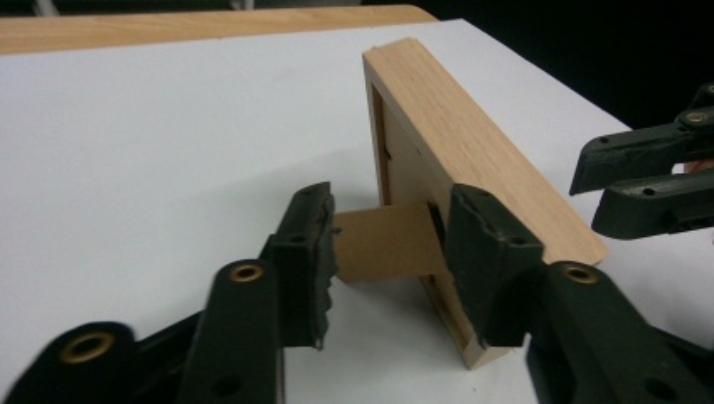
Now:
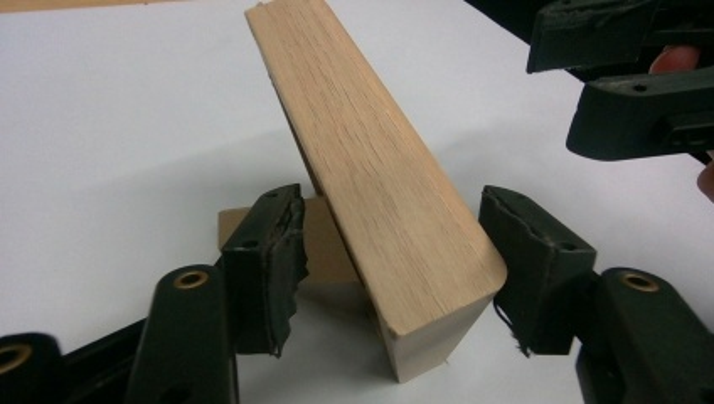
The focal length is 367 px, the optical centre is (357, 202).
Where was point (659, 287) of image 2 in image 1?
on the gripper
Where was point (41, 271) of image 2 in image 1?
[164, 263]
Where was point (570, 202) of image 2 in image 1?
hidden
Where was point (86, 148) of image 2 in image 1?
[186, 161]
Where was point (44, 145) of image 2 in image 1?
[153, 158]
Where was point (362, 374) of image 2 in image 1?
[436, 361]
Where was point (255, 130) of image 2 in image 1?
[322, 149]
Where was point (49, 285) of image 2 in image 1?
[172, 274]
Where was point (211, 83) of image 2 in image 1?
[281, 107]
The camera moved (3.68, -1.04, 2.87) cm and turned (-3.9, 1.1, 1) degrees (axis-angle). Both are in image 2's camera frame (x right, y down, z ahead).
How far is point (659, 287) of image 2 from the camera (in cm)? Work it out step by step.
Same point in image 1: it moves with the camera, so can't triangulate
Depth ≈ 6.4 cm
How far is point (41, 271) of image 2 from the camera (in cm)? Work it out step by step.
Same point in image 1: (164, 263)
Lens distortion: small
Corrected for the turn = (164, 263) rotated by (3.9, -1.1, -1) degrees = (158, 241)
Shift in x = 158 − 41 = 117 px
Pixels from centre = 158 − 357 = -199 px
Depth = (focal length × move right − pixels from centre × move ahead) / shift = (367 × 3.68 − (-199) × 2.87) / 117 = (1350.56 − (-571.13)) / 117 = 1921.69 / 117 = 16.4 cm
